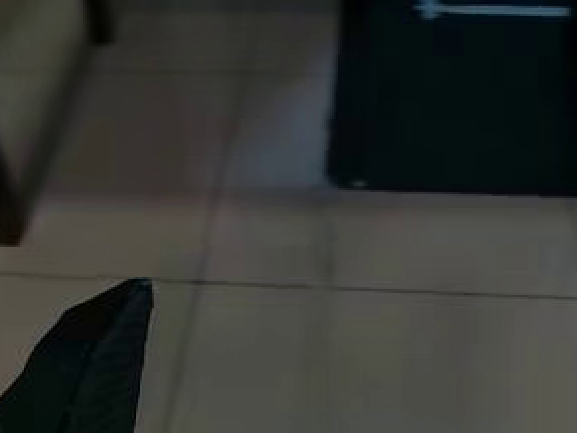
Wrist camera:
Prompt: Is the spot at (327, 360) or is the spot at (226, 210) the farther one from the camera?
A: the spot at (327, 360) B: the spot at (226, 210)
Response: B: the spot at (226, 210)

